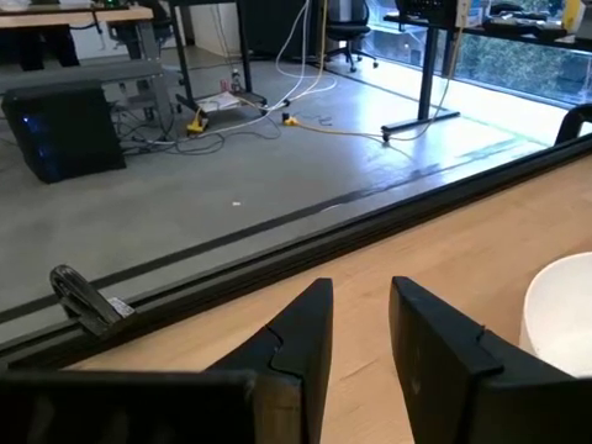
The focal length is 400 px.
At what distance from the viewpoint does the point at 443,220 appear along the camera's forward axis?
36.9 cm

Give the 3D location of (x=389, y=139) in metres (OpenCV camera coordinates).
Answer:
(0.636, -0.556, 2.674)

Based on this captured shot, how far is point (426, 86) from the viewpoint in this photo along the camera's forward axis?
288.4 centimetres

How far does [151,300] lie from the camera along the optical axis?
0.951 ft

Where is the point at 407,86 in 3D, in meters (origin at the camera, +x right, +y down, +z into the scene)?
(1.028, -1.239, 3.597)

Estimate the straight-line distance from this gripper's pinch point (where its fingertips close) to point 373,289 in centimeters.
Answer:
19.5

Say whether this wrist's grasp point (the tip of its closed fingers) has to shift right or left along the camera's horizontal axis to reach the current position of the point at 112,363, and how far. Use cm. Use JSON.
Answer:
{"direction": "left", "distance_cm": 13.2}

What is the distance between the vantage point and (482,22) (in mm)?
2086

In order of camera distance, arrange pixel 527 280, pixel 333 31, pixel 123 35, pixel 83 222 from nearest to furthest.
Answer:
1. pixel 527 280
2. pixel 83 222
3. pixel 123 35
4. pixel 333 31

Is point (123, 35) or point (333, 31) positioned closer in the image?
point (123, 35)

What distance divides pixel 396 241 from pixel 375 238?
1.8cm

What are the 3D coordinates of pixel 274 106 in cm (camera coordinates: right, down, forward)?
(-16.8, -93.6, 327.2)

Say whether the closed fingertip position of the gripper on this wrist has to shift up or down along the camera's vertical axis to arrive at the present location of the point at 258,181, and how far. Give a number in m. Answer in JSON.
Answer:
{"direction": "up", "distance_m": 0.239}

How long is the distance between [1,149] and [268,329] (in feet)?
10.819

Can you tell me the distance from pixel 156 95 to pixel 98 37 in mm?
517

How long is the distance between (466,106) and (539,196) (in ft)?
10.299

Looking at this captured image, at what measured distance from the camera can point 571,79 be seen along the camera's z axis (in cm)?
290.9

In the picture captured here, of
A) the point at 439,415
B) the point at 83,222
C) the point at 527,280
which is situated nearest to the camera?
the point at 439,415

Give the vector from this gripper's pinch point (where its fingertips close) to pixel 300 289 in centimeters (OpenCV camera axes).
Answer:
(-1.5, 3.1, 19.3)

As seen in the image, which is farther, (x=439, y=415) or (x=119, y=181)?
(x=119, y=181)

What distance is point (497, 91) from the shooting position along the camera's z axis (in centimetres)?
340.6

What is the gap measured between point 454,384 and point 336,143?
2.643m

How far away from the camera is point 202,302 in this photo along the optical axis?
29.5cm

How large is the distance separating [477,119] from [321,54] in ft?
6.283

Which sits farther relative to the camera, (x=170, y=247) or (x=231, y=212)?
(x=231, y=212)

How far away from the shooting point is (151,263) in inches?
65.29

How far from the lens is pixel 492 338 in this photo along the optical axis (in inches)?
2.65
